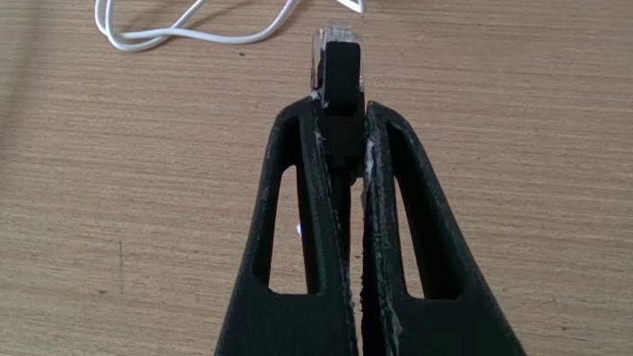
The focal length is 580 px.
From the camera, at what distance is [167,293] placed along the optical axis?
0.19 meters

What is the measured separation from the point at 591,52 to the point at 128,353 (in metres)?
0.21

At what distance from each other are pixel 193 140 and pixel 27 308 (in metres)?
0.08

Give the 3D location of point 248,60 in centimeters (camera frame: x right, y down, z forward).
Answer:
(-3.0, -5.1, 24.8)

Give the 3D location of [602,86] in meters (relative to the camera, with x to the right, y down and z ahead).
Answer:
(0.108, -0.035, 0.224)

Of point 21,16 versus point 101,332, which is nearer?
point 101,332

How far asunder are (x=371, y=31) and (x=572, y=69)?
0.08 m

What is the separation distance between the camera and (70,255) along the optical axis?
19.9cm

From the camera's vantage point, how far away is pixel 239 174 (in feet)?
0.70

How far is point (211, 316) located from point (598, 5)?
0.678 ft

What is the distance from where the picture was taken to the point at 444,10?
10.19 inches

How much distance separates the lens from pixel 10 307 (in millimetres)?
190

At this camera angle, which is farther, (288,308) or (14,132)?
(14,132)

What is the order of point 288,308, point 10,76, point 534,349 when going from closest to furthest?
point 288,308 < point 534,349 < point 10,76

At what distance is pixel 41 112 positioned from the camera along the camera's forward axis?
23.5 centimetres

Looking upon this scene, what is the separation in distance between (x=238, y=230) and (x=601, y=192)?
0.399 ft

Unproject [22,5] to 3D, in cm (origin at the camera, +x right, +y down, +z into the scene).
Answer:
(-14.3, -8.4, 27.2)

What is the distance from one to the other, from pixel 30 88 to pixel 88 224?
79mm

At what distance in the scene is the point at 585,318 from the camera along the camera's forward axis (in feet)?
0.58

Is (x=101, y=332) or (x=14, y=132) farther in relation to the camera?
(x=14, y=132)

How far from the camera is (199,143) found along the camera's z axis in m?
0.22

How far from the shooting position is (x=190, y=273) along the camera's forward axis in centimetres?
19.2

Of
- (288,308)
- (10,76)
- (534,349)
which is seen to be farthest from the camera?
(10,76)
